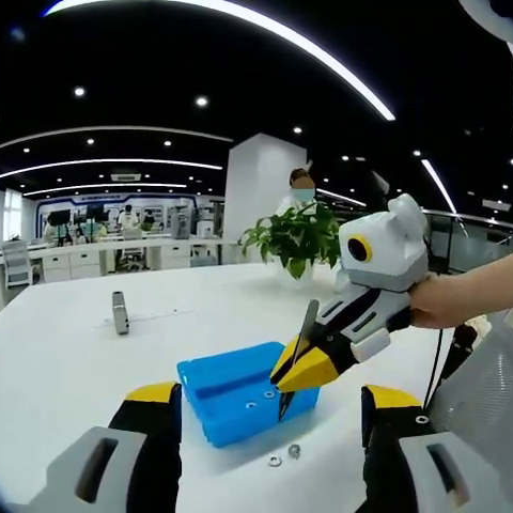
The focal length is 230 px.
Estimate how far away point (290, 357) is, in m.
0.183
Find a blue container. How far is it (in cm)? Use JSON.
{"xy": [230, 390], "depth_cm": 29.2}
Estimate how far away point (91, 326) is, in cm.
39.9
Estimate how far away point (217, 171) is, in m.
4.802
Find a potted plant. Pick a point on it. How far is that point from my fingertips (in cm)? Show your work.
Where the fingertips would meet: at (281, 382), depth ≈ 11.6 cm
Potted plant: at (300, 237), depth ≈ 70.2 cm
Ahead = object depth - fingertip depth = 70.2 - 11.6 = 58.6 cm
Right of the fingertips ≈ 7.8 cm
Down from the fingertips ≈ -18.2 cm
Straight-line distance = sqrt(ahead^2 + right^2 + down^2) = sqrt(58.6^2 + 7.8^2 + (-18.2)^2) = 61.9 cm
